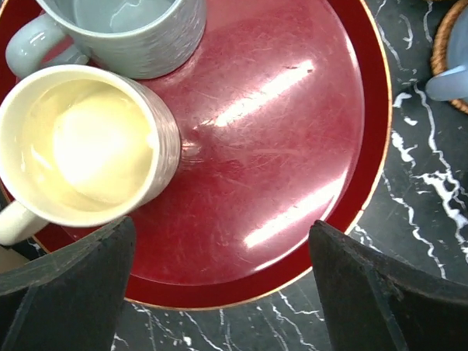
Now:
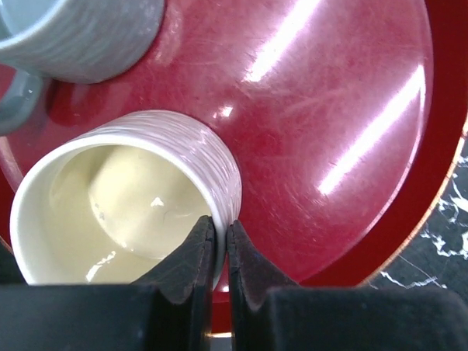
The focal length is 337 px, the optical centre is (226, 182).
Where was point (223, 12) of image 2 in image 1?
[235, 67]
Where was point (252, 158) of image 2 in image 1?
[218, 176]
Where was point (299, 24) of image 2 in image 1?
[283, 97]
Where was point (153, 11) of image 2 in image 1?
[189, 48]
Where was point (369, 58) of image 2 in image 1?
[320, 137]
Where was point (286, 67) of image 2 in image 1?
[264, 121]
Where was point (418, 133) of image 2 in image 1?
[336, 199]
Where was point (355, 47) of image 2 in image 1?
[313, 127]
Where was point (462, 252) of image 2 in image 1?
hidden
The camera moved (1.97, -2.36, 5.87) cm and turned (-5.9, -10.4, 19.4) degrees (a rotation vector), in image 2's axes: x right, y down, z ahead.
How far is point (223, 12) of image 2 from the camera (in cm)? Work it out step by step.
Match in image 1: (235, 67)
Lens distortion: small
With the camera's turn undone = (235, 67) rotated by (5.9, 10.4, -19.4) degrees = (250, 19)
Shift in x = 250 - 223 = 27 px
Pixels from centre = 250 - 226 = 24 px
Depth = (focal length * move right - pixels from centre * move ahead) / shift = (337 * 1.97 - 24 * 5.87) / 27 = (663.89 - 140.88) / 27 = 523.01 / 27 = 19.4 cm
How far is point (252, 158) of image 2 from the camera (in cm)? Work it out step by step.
Match in image 1: (218, 176)
Lens distortion: small
With the camera's turn undone = (218, 176) rotated by (5.9, 10.4, -19.4) degrees = (271, 134)
Shift in y = 134 - 158 = -24 px
Pixels from centre = 134 - 182 = -48 px
Depth = (focal length * move down - pixels from centre * move ahead) / shift = (337 * (-2.36) - (-48) * 5.87) / (-24) = (-795.32 - (-281.76)) / (-24) = -513.56 / (-24) = 21.4 cm
